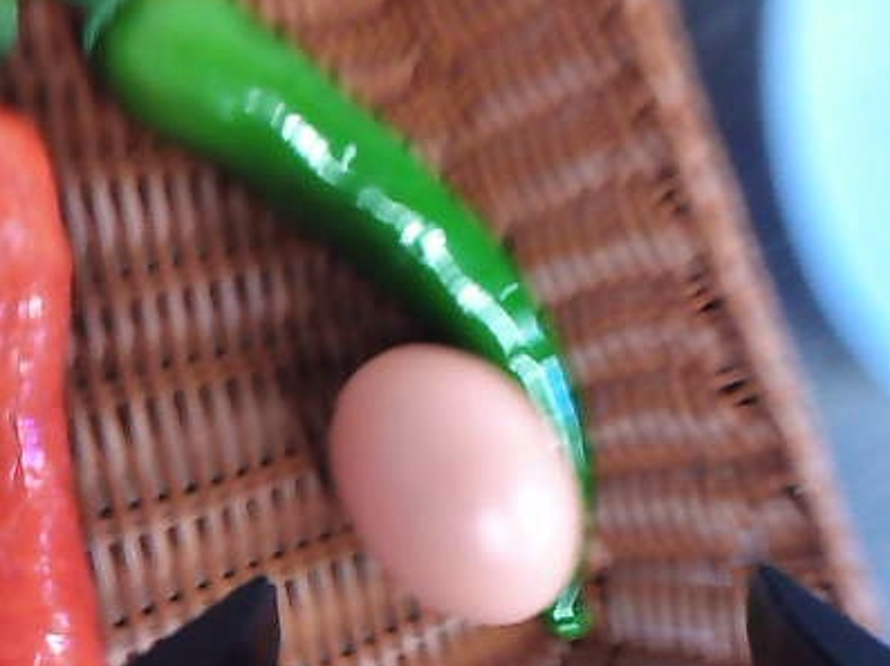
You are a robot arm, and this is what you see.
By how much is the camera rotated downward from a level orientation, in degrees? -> 62
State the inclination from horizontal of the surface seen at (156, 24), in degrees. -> 23
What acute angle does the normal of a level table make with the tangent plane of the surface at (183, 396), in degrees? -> 89
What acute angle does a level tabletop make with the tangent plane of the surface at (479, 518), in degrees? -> 18
